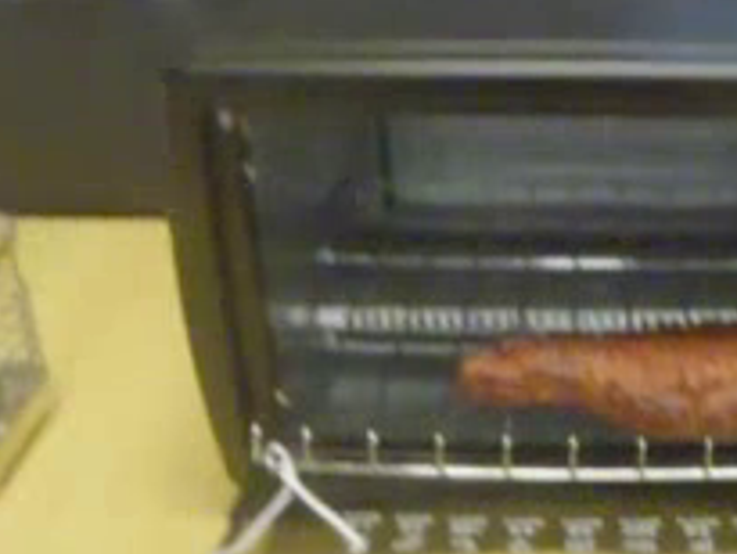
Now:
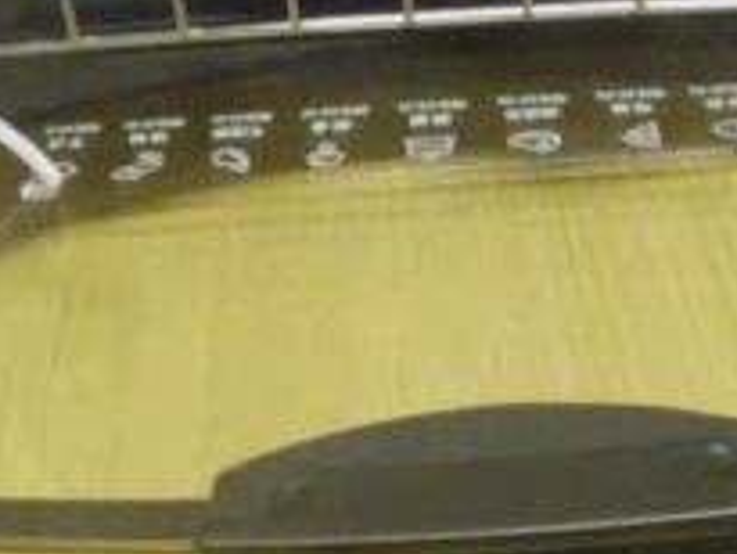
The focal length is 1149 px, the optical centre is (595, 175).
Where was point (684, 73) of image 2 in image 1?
[731, 510]
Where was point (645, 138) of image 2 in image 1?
[705, 548]
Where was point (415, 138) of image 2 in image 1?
[570, 539]
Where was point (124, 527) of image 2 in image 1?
out of view
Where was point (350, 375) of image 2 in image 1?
out of view
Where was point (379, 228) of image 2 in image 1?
out of view
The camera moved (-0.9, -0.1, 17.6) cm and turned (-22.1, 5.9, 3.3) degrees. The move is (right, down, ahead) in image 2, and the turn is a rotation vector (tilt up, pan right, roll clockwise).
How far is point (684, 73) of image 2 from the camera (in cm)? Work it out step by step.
Same point in image 1: (731, 510)
Lens distortion: too large to triangulate
Depth ≈ 30.0 cm
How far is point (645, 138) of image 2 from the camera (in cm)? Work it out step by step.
Same point in image 1: (705, 548)
Lens distortion: too large to triangulate
Depth ≈ 28.5 cm
